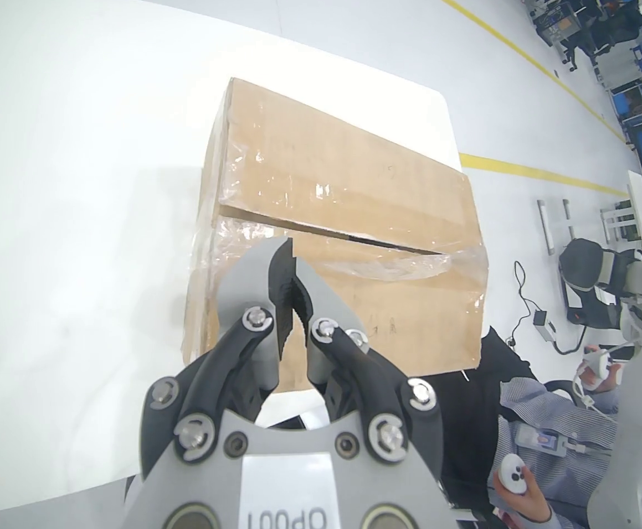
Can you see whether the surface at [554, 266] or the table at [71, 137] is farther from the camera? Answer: the surface at [554, 266]
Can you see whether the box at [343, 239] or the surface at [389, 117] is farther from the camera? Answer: the surface at [389, 117]
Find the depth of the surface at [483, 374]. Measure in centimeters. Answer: 79.3 cm
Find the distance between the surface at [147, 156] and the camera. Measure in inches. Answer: 11.7 in
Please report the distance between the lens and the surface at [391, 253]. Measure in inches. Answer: 9.8 in
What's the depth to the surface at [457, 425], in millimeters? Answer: 723 mm
